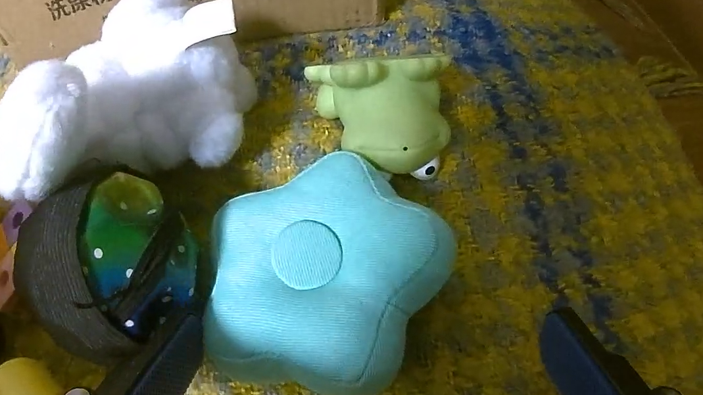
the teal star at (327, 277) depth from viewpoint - 0.111 m
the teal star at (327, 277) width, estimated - 0.067 m
